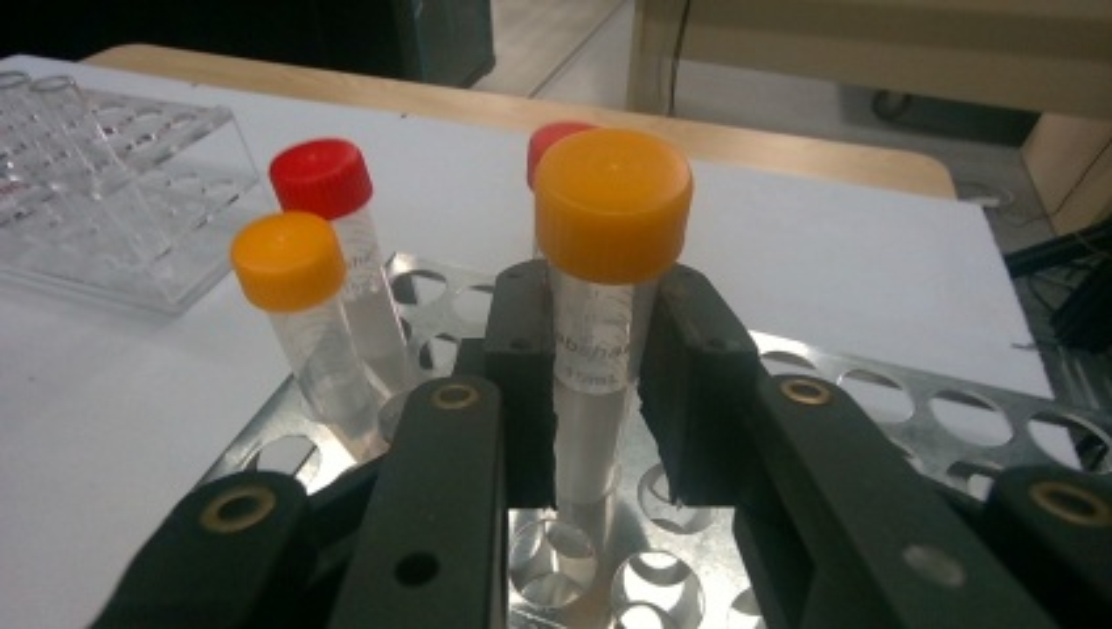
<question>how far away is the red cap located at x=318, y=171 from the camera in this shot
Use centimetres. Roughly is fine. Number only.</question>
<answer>12</answer>
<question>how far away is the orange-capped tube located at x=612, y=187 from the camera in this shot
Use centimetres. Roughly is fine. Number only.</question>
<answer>7</answer>
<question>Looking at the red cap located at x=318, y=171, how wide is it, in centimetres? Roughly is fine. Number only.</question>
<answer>2</answer>
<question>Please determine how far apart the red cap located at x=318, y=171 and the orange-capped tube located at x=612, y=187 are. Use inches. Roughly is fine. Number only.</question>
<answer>3</answer>
